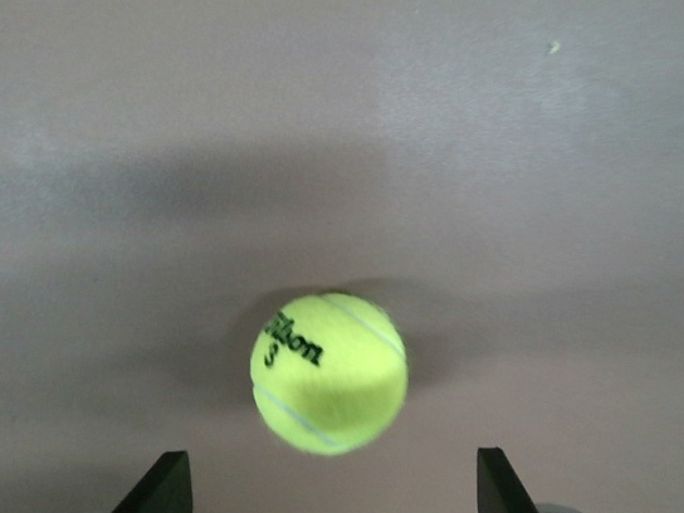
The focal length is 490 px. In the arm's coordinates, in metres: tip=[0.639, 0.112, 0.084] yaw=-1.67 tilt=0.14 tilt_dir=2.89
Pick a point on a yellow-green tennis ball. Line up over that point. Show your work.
Yellow-green tennis ball: pixel (328, 357)
Spot straight below the gripper: (339, 415)
Gap right in the picture ≈ -0.004 m
Gap up in the picture ≈ 0.022 m
Picture right, in the arm's axes = (cos(yaw), sin(yaw)) = (cos(-1.67), sin(-1.67)) = (-0.099, -0.995)
Picture up, in the arm's axes = (-sin(yaw), cos(yaw)) = (0.995, -0.099)
Move = gap right × picture right + gap up × picture up = -0.004 × (-0.099, -0.995) + 0.022 × (0.995, -0.099) = (0.022, 0.002) m
New position = tip + move = (0.639, 0.112) + (0.022, 0.002) = (0.661, 0.114) m
Distance to move = √(0.022² + 0.002²) = 0.022 m
Lined up already (within 0.02 m)? 0.022 ≥ 0.02, so no
